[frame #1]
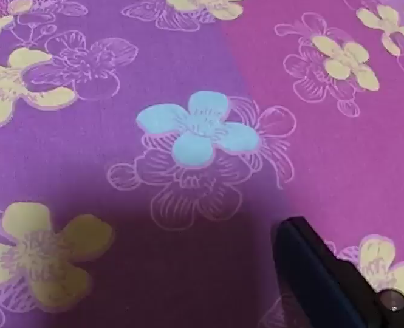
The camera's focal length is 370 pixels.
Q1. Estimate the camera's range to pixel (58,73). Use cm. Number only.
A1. 14.1

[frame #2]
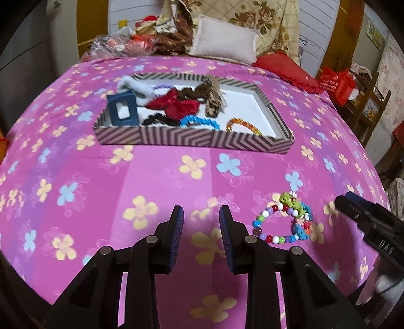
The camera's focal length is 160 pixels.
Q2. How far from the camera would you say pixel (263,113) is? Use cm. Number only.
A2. 33.0

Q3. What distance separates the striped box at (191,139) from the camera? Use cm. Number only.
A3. 21.9

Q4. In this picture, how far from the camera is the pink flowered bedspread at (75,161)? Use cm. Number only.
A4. 18.9

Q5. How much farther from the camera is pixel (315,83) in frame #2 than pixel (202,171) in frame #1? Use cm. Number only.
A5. 44.7

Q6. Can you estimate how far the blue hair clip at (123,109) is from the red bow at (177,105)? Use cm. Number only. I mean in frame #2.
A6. 11.7

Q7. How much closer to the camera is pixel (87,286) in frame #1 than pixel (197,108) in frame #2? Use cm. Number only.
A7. 16.9

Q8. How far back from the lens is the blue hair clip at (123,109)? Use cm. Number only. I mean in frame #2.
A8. 27.4

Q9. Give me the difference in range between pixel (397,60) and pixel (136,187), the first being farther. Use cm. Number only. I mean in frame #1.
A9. 6.5

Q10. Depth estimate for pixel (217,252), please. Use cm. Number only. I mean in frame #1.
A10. 11.9

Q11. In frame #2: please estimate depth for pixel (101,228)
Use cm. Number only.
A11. 14.4

